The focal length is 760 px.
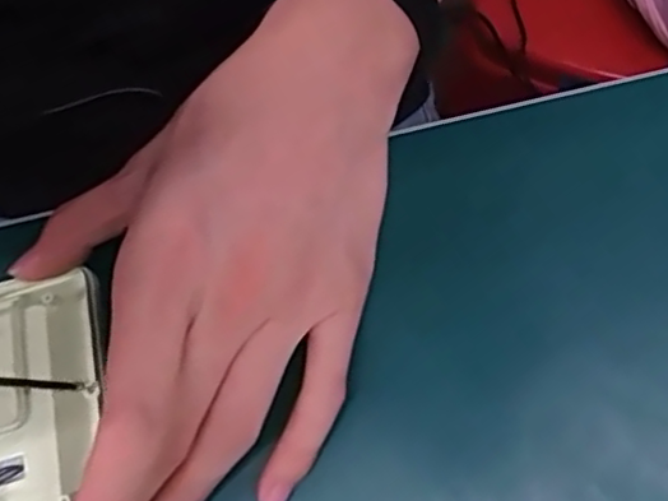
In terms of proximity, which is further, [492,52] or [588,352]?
[492,52]

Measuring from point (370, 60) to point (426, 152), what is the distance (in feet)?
0.15

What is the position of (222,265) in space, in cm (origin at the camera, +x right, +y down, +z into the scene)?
(-3.4, 0.4, 25.9)

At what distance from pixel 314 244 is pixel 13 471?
13.0 cm

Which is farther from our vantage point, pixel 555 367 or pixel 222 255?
pixel 555 367

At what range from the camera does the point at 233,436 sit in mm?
276

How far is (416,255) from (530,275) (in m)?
0.05

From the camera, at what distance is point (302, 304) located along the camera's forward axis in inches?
10.76

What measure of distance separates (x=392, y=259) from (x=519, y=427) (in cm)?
7.8

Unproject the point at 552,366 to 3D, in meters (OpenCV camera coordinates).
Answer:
(0.084, 0.044, 0.287)

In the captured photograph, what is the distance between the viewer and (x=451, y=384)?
28.8 cm

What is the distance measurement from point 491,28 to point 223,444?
0.50 meters

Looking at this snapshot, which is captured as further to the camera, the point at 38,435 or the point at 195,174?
the point at 38,435

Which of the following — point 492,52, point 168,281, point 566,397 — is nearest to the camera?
point 168,281

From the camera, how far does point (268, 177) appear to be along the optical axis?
10.38 inches

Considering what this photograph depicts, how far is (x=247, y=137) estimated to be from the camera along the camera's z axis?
0.859 feet

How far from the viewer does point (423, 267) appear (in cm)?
29.6

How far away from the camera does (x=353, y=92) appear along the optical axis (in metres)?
0.28

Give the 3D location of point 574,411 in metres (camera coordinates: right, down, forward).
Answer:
(0.090, 0.059, 0.280)

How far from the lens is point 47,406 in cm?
30.1

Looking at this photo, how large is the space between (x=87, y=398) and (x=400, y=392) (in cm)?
11.3

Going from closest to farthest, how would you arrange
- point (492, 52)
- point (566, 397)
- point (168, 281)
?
point (168, 281) → point (566, 397) → point (492, 52)

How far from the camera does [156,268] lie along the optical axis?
0.845 ft
